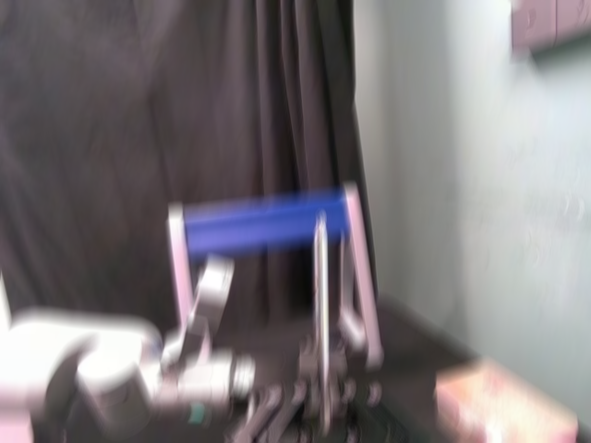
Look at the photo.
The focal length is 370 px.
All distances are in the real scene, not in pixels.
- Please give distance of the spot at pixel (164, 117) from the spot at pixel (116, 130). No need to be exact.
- 17 centimeters.
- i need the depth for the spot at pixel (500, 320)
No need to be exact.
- 87 centimeters.
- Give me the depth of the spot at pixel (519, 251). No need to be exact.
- 78 centimeters.
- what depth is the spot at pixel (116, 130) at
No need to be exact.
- 121 centimeters.
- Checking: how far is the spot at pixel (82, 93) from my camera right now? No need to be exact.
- 119 centimeters.
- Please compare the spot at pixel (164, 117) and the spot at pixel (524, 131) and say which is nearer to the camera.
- The spot at pixel (524, 131).
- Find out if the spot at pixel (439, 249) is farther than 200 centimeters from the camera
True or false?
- False.
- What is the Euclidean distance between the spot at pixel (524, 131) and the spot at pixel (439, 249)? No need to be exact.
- 42 centimeters.
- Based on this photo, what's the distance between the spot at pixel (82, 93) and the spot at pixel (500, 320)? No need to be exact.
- 141 centimeters.
